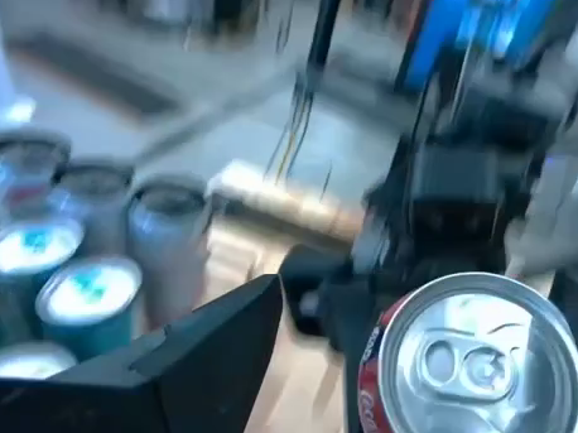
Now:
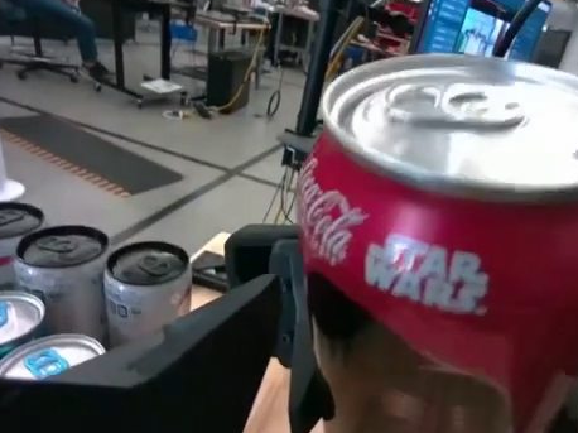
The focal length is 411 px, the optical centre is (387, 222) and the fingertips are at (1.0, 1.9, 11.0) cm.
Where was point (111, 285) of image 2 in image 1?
[136, 222]
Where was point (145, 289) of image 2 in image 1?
[167, 228]
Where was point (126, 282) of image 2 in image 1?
[150, 220]
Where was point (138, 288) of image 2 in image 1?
[160, 226]
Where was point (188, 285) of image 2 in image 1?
[205, 225]
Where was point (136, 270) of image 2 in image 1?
[158, 210]
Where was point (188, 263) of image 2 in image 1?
[205, 204]
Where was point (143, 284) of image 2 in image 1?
[164, 223]
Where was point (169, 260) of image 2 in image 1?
[187, 203]
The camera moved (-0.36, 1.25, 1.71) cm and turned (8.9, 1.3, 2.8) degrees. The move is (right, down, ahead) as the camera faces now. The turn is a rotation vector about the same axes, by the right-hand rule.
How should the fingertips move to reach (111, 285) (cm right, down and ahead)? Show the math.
In image 1: (136, 222)
Lens distortion: small, but the parallax is too slight for a reliable depth
Depth ≈ 28.1 cm
Right of the camera ≈ -19.1 cm
Down from the camera ≈ 4.4 cm
From the fingertips = (right, down, depth) - fingertips = (-19.1, 4.4, 28.1) - (1.0, 1.9, 11.0) = (-20.1, 2.5, 17.1) cm
If I closed now, would that point be between the fingertips? no
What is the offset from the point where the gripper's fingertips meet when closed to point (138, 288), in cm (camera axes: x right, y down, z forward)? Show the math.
In image 1: (160, 226)
Lens distortion: small, but the parallax is too slight for a reliable depth
Depth ≈ 27.9 cm
Right of the camera ≈ -17.1 cm
Down from the camera ≈ 4.5 cm
From the fingertips = (right, down, depth) - fingertips = (-17.1, 4.5, 27.9) - (1.0, 1.9, 11.0) = (-18.1, 2.6, 16.9) cm
If I closed now, would that point be between the fingertips? no
